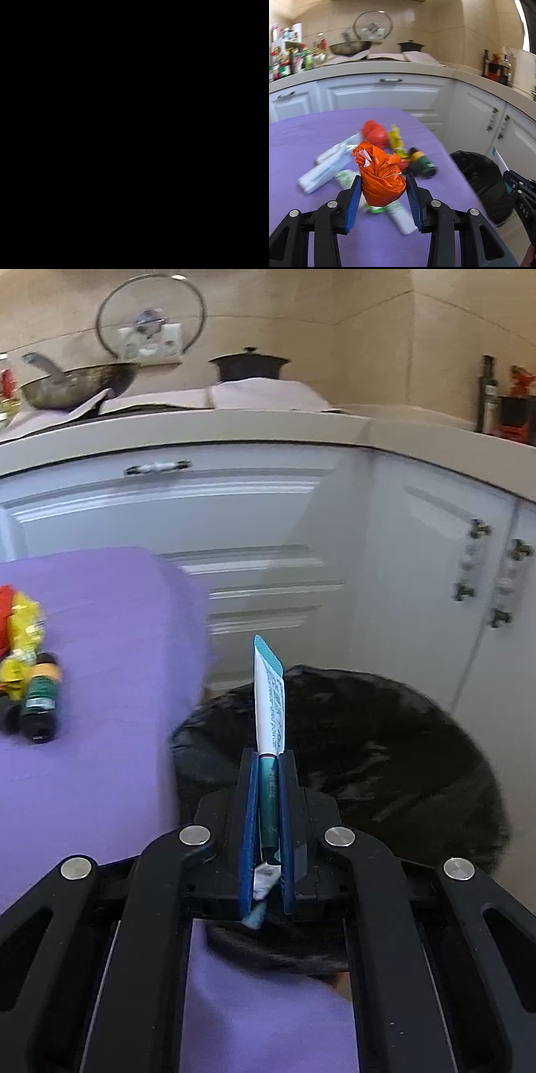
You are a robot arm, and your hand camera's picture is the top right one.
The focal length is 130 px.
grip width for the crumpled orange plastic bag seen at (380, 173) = 3.3 cm
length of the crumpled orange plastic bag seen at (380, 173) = 5.6 cm
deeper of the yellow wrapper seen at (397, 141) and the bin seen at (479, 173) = The bin
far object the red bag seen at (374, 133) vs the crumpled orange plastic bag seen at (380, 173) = The red bag
